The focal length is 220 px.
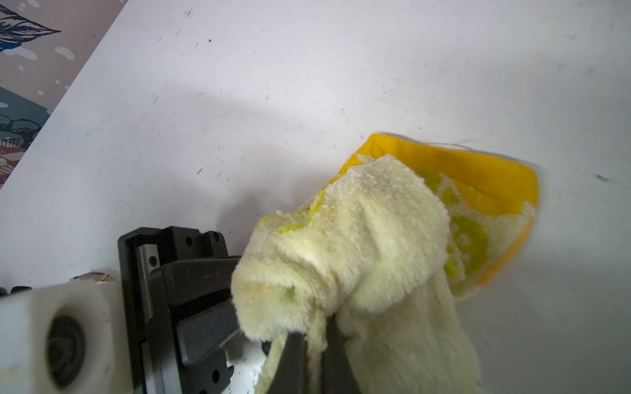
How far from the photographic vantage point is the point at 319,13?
0.251 metres

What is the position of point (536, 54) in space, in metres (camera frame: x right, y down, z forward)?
(0.163, -0.096, 0.162)

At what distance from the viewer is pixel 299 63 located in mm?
238

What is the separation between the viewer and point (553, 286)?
123 mm

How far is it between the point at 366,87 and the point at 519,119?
11.5 centimetres

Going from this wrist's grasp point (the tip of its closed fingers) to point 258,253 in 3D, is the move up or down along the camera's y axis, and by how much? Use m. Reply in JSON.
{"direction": "up", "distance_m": 0.028}

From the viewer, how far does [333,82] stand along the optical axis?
0.215 m

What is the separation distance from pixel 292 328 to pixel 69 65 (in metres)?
0.713

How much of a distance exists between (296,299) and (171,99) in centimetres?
33.3

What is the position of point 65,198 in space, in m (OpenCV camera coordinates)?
(-0.365, 0.006, 0.324)

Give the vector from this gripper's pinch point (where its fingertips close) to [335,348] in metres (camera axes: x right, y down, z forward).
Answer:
(0.006, -0.004, -0.024)

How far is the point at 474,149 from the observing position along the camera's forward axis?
0.157 meters

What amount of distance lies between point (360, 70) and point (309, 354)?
8.45 inches

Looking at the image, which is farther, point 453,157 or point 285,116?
point 285,116

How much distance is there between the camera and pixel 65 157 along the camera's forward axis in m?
0.360

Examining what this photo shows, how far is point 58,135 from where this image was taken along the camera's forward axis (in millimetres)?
390

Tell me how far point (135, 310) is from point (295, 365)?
103 millimetres

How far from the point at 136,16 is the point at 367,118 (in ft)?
1.690

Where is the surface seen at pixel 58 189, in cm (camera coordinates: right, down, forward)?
(-39.1, -0.7, 33.8)

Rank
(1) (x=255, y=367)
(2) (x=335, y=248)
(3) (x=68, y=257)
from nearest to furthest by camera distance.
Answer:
(2) (x=335, y=248) → (1) (x=255, y=367) → (3) (x=68, y=257)

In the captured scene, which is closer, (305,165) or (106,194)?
(305,165)

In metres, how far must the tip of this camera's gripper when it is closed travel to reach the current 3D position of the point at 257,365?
0.110

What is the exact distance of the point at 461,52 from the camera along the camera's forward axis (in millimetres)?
181

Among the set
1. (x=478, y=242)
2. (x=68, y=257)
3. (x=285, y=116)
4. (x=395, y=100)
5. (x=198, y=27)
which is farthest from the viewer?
(x=198, y=27)

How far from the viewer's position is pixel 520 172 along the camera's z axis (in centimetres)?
14.1

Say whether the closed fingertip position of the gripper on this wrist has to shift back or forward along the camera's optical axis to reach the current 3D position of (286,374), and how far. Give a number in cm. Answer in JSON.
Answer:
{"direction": "back", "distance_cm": 3.3}
